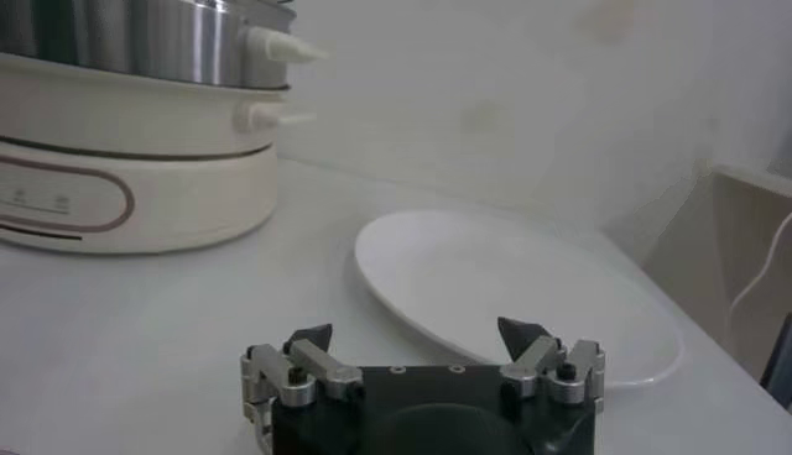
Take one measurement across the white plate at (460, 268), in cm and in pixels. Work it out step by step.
Physical size ~ 28.9 cm
Edge pixels: (358, 263), (675, 327)
Size in the image = sqrt((675 - 358)**2 + (327 - 263)**2) = 323 px
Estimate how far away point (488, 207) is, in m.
0.709
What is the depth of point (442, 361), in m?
0.300
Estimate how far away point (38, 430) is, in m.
0.196
